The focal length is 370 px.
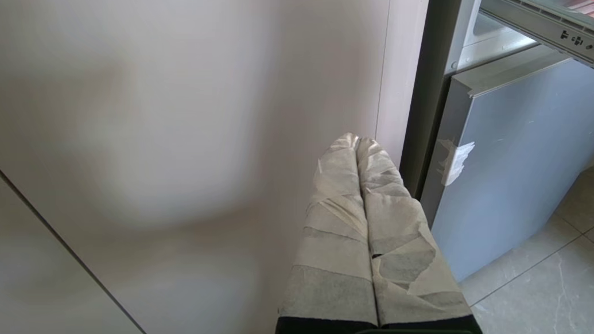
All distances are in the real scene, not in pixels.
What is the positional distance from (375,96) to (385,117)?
0.057 meters

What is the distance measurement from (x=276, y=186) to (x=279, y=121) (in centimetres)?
10.9

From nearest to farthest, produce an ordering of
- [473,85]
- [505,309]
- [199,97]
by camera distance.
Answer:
1. [199,97]
2. [473,85]
3. [505,309]

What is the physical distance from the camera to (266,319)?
765mm

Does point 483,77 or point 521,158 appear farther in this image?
point 521,158

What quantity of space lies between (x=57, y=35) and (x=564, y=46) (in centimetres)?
54.8

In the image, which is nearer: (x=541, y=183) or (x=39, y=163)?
(x=39, y=163)

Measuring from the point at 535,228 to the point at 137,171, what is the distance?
3.983 ft

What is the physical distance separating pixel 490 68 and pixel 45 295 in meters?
0.657

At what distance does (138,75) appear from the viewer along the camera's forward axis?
1.096 feet

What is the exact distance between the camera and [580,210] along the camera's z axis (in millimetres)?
1288

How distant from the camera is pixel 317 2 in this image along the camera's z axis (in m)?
0.388

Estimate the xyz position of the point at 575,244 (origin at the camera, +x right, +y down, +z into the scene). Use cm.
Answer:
(95.1, 26.6, 119.3)

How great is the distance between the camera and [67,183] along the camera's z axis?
355 mm

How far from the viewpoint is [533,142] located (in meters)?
0.700

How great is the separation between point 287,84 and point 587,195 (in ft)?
4.764

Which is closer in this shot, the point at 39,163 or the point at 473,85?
the point at 39,163

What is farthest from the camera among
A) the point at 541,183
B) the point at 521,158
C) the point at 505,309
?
the point at 505,309

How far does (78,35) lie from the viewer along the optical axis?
29.2 cm

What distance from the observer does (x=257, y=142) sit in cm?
45.9

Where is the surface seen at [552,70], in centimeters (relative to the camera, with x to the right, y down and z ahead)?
(40.9, -15.5, 56.5)

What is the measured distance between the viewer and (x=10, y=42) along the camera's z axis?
27.2 cm

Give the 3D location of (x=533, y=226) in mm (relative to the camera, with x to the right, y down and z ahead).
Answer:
(745, 189, 1115)
